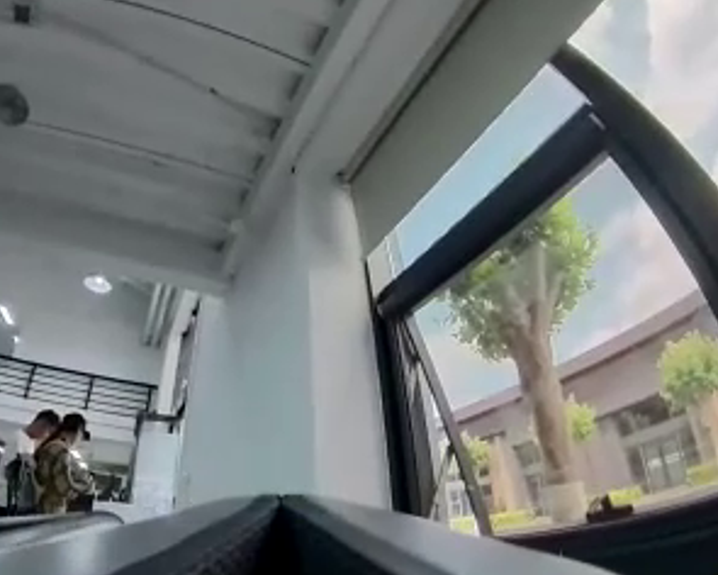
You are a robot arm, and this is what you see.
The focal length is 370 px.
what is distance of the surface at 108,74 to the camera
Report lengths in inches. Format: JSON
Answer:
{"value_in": 51.5}
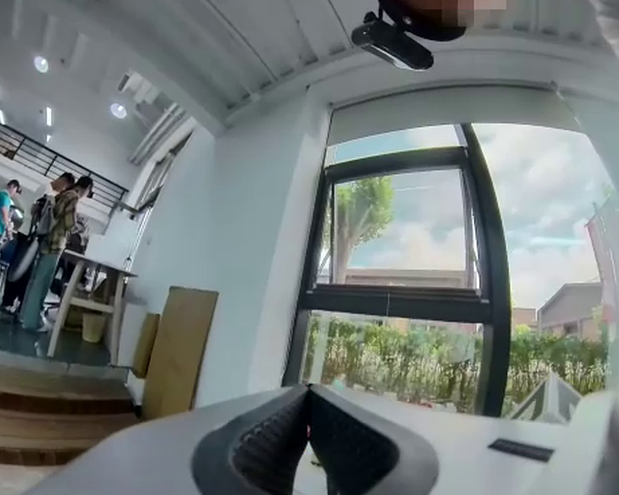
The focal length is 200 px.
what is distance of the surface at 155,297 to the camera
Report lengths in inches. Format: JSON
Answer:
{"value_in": 55.4}
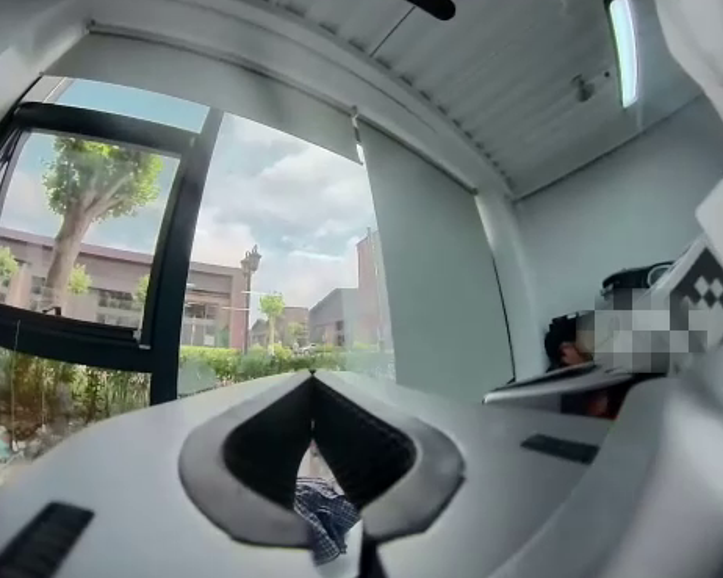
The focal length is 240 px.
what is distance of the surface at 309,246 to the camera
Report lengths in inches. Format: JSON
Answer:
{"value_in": 36.9}
